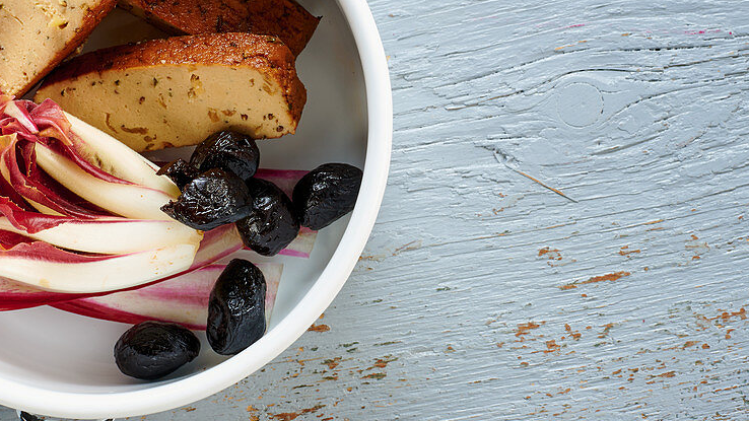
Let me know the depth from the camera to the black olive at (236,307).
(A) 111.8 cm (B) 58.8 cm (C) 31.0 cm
C
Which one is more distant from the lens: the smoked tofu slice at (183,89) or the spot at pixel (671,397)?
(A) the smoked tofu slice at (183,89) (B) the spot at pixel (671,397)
B
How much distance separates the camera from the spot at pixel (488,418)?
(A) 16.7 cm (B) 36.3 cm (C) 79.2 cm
B
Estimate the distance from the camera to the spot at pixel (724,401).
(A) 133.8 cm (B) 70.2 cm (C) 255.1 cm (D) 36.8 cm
D
